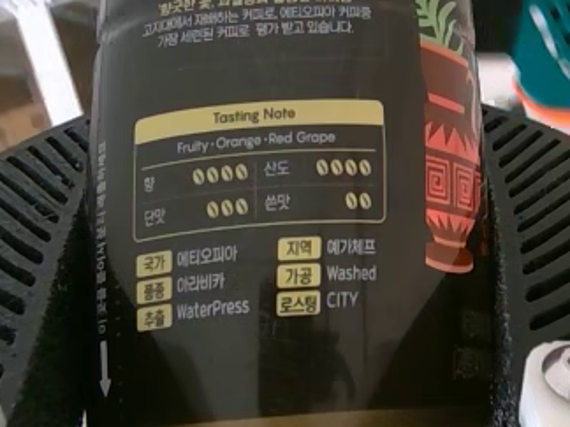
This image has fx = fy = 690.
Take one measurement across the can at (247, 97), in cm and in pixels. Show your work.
Actual span ≈ 5.4 cm
Endpoints: (96, 96), (480, 99)
Apparent span = √((480 − 96)² + (99 − 96)²) = 384 px
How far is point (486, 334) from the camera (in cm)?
9.0
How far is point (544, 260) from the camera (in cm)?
8.5
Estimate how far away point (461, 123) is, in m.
0.096
